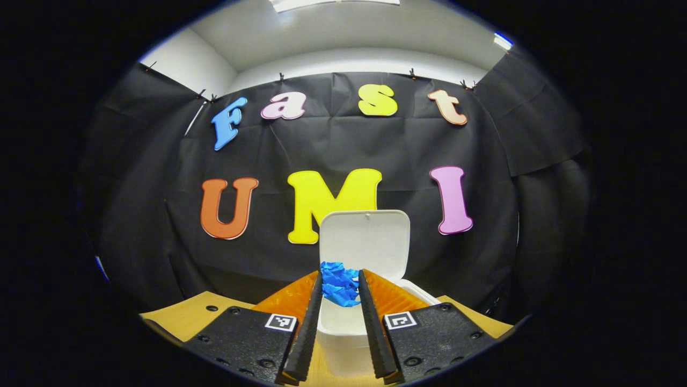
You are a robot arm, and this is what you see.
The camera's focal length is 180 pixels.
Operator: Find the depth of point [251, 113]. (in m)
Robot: 0.683 m.
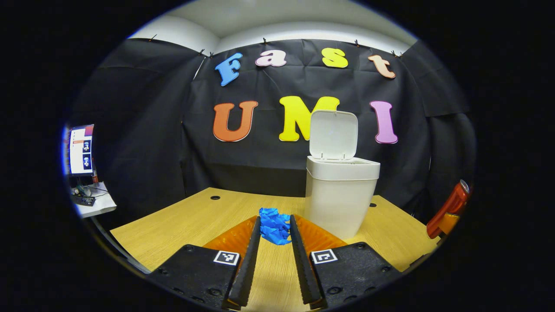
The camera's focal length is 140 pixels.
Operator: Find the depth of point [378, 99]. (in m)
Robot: 0.584 m.
